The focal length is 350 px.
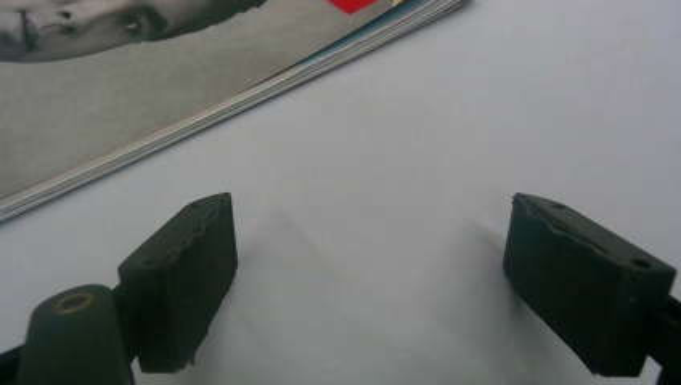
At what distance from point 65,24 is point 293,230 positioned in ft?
0.47

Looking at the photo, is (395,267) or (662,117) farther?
(662,117)

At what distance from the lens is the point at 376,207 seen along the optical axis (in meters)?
0.11

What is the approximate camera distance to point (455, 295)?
98 mm

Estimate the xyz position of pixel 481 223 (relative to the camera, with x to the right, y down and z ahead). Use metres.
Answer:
(0.044, 0.010, 0.108)

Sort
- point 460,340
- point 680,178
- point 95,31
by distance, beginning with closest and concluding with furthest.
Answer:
point 460,340
point 680,178
point 95,31

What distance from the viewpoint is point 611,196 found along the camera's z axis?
0.368 ft

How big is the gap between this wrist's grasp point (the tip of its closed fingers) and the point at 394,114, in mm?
41

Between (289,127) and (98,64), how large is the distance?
8.7 centimetres

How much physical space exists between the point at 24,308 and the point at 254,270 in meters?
0.06

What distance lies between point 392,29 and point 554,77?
6.9 cm

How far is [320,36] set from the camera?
0.15m

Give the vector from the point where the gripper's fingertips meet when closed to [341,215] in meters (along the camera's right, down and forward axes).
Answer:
(-0.008, 0.001, -0.003)

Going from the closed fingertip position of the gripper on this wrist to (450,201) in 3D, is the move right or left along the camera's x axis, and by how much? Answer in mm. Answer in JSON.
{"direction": "right", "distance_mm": 27}

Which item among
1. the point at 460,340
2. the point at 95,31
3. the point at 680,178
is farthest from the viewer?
the point at 95,31

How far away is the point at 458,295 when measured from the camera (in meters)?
0.10

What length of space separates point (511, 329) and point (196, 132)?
116 mm

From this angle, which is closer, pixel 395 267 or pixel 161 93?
pixel 395 267

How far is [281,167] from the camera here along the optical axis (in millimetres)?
118

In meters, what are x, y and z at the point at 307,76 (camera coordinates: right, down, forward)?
(-0.013, -0.046, 0.139)

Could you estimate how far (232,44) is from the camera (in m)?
0.15

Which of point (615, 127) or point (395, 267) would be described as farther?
point (615, 127)

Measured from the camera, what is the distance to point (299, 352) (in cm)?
9.2

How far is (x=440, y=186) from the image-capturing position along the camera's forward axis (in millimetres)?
115

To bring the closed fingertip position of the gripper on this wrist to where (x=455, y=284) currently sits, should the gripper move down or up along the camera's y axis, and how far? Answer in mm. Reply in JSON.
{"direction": "down", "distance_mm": 20}

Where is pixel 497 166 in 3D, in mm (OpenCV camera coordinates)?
(53, -9, 118)

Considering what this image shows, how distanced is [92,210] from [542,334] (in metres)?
0.13
